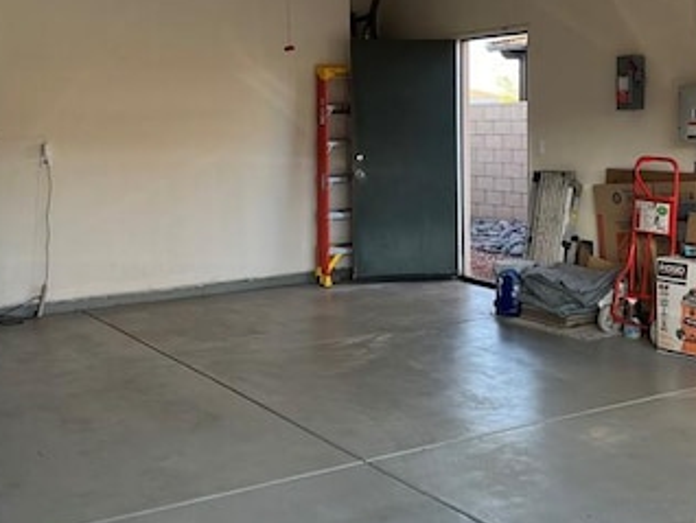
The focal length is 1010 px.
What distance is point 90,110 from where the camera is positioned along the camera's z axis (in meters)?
7.68

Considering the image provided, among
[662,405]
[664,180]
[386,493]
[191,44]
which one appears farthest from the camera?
[191,44]

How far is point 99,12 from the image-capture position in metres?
7.60

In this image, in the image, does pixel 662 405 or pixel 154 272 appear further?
pixel 154 272

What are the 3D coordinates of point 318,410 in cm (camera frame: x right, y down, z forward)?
(-15, 74, 511)

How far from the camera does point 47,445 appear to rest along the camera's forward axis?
4.65 metres

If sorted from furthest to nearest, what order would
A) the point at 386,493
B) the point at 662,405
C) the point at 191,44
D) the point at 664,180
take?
the point at 191,44
the point at 664,180
the point at 662,405
the point at 386,493

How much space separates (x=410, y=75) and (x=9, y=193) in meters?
3.41

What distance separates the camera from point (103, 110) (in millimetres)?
7734

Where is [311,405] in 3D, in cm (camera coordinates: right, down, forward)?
(-18, 73, 519)

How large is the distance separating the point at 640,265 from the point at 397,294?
7.19 feet

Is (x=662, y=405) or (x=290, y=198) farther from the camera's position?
(x=290, y=198)

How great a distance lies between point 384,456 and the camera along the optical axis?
441 cm

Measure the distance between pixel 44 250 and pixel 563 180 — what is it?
3929 mm

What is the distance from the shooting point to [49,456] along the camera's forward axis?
14.8 ft

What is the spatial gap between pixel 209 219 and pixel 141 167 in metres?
0.72

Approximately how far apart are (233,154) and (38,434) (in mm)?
3948

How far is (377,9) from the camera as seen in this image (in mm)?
9192

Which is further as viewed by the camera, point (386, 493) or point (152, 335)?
point (152, 335)

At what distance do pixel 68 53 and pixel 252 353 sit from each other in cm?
288

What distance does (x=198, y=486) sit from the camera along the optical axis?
4116mm

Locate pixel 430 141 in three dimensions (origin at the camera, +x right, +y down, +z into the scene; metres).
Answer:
(0.72, -1.05, 8.72)

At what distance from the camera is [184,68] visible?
26.3 ft
